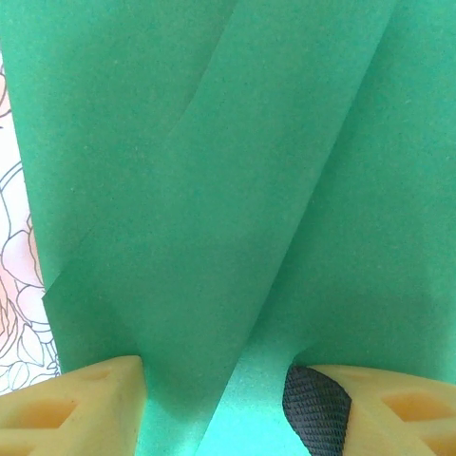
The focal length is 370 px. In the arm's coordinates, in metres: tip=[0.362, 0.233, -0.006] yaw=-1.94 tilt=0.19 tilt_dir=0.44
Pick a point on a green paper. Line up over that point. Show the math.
Green paper: at (179, 123)
Going straight down, the gripper lands at: (231, 369)
Offset right in the image ≈ -0.008 m
Offset up in the image ≈ 0.060 m
Image right, in the arm's axes = (cos(yaw), sin(yaw)) = (cos(-1.94), sin(-1.94)) = (-0.361, -0.933)
Image up, in the arm's axes = (-sin(yaw), cos(yaw)) = (0.933, -0.361)
Move = offset right · image right + offset up · image up = -0.008 · (-0.361, -0.933) + 0.060 · (0.933, -0.361) = (0.059, -0.014) m
New position = tip + move = (0.362, 0.233) + (0.059, -0.014) = (0.421, 0.219) m
Distance to move = √(0.059² + (-0.014)²) = 0.061 m
Lined up before moving (within 0.02 m)? 0.061 ≥ 0.02, so no
